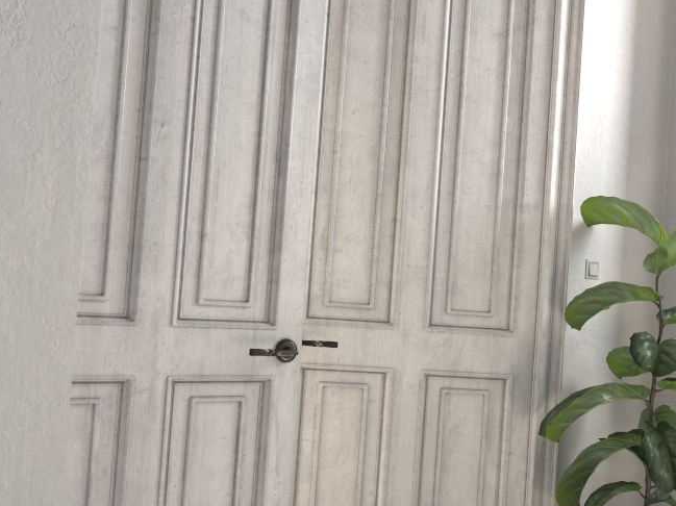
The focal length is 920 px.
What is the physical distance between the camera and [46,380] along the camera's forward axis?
2.66m

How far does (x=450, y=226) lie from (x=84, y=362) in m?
1.59

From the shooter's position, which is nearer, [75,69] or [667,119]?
[75,69]

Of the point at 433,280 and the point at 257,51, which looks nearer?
the point at 257,51

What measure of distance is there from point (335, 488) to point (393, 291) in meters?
0.80

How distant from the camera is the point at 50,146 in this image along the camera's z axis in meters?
2.65

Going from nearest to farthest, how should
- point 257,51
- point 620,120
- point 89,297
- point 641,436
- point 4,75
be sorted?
point 4,75, point 89,297, point 257,51, point 641,436, point 620,120

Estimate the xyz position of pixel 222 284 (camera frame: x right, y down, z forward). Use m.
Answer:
(-0.38, 0.10, 3.00)

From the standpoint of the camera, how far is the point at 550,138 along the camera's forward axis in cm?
372

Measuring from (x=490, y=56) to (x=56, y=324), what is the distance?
2.03 m

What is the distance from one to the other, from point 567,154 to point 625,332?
2.75 feet

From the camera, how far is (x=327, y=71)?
11.8ft

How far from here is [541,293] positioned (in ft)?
12.2

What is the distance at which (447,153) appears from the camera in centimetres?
368

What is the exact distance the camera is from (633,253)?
158 inches

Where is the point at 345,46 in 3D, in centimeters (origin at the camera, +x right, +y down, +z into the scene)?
(3, -81, 361)

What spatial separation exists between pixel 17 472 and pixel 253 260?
97 cm

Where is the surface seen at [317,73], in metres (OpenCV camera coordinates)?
(-0.07, -0.62, 3.16)

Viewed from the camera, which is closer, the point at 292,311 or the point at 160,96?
the point at 160,96

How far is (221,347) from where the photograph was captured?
117 inches

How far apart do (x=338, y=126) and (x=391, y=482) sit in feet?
4.61

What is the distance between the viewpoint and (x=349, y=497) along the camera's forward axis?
361 cm

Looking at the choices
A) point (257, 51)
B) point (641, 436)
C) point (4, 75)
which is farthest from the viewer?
point (641, 436)
